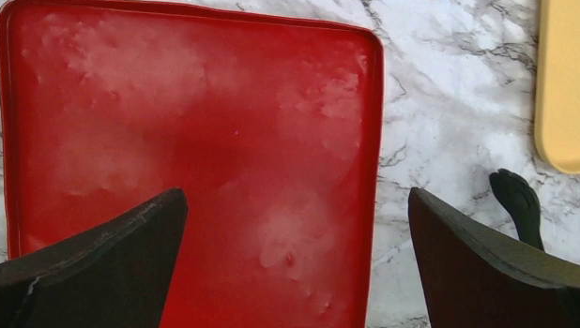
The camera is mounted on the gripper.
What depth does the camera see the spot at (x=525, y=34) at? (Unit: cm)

27.2 cm.

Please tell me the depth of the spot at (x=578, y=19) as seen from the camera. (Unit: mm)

278 mm.

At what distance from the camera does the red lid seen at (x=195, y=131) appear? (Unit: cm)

23.5 cm.

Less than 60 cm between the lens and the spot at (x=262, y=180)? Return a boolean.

True

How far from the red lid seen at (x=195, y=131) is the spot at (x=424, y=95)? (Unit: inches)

5.9 in.

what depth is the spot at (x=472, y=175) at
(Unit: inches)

11.2 in.

